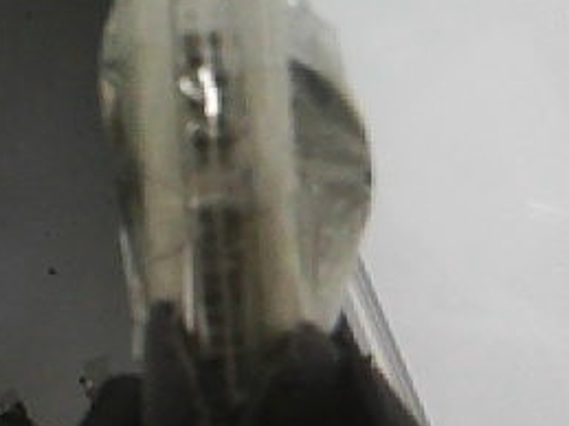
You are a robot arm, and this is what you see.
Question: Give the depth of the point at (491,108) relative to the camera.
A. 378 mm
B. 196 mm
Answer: A

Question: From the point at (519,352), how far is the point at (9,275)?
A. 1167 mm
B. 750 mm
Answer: B

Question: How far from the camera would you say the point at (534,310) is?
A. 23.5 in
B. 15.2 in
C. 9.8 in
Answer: B

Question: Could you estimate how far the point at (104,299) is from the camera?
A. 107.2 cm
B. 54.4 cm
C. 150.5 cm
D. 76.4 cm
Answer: A

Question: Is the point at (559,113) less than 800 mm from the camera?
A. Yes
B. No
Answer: A

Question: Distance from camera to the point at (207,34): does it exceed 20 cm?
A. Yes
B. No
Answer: B

